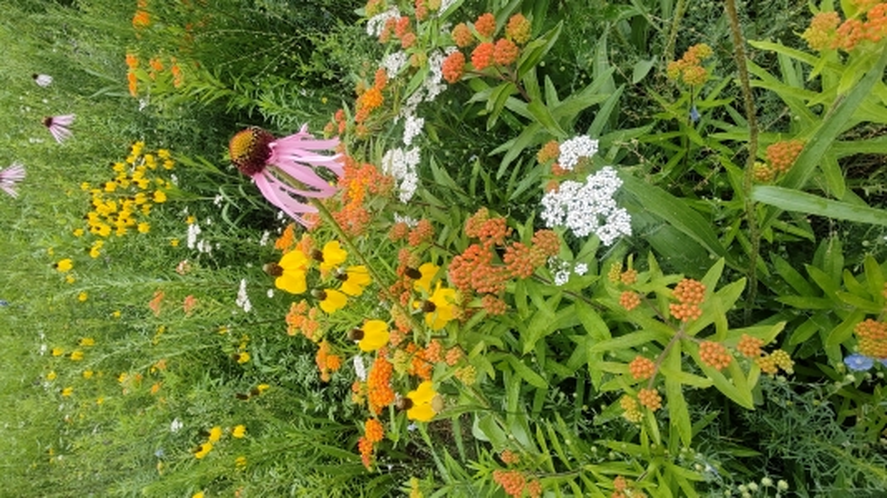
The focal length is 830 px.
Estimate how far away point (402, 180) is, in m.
0.69
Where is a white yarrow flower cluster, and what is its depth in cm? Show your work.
Location: (588, 208)
Endpoints: (542, 201), (630, 216)
Span in pixels = √((630 − 542)² + (216 − 201)²) = 89 px
True span ≈ 6.2 cm
Distance = focal length × true span ÷ span in pixels = 830 × 6.2 ÷ 89 = 57.8 cm
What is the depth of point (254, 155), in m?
0.58
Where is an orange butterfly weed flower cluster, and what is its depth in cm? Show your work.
Location: (487, 45)
Endpoints: (442, 67), (530, 24)
Span in pixels = √((530 − 442)² + (67 − 24)²) = 98 px
True span ≈ 7.2 cm
Distance = focal length × true span ÷ span in pixels = 830 × 7.2 ÷ 98 = 61.0 cm
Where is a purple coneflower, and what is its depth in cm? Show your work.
Location: (286, 166)
Endpoints: (230, 145), (336, 188)
Span in pixels = √((336 − 230)² + (188 − 145)²) = 114 px
True span ≈ 8.2 cm
Distance = focal length × true span ÷ span in pixels = 830 × 8.2 ÷ 114 = 59.7 cm
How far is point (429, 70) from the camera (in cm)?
69.4
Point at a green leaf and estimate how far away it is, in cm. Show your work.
Location: (676, 214)
Endpoints: (623, 176), (736, 264)
Span in pixels = √((736 − 623)² + (264 − 176)²) = 143 px
True span ≈ 10.1 cm
Distance = focal length × true span ÷ span in pixels = 830 × 10.1 ÷ 143 = 58.6 cm
